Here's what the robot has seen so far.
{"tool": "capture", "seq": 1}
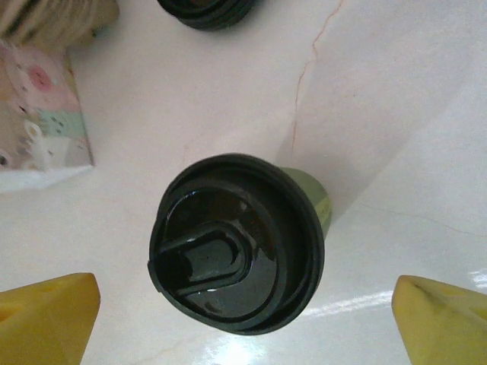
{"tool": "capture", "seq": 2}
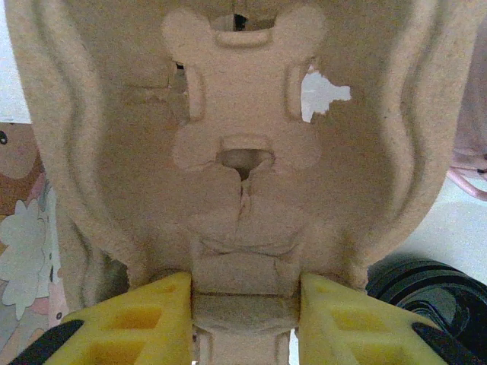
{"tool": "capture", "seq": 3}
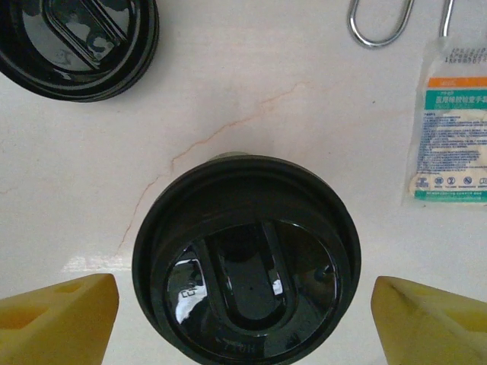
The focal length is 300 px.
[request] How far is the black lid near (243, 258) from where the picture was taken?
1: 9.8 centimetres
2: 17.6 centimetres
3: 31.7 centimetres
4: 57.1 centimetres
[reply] 1
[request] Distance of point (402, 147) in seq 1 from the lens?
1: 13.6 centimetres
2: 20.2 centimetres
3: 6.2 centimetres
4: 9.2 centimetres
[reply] 2
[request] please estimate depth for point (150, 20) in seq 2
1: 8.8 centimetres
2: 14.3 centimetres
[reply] 1
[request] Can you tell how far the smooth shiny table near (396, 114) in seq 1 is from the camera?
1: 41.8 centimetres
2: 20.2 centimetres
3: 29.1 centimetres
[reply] 2
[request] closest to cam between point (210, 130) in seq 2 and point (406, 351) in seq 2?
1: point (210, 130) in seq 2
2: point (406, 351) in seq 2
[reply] 2
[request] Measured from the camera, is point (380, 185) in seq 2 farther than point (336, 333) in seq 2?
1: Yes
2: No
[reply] 1
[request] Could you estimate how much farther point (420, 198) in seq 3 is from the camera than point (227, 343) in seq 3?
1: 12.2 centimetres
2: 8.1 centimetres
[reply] 1
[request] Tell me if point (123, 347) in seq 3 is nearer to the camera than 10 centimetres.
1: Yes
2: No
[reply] 2
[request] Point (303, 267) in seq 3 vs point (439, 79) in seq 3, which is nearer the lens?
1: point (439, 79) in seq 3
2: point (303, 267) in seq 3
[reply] 2
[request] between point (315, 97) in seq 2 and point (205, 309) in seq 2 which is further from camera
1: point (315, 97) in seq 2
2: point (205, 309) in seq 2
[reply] 1
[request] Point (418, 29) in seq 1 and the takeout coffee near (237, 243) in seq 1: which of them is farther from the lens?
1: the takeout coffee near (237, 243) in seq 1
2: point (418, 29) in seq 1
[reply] 2
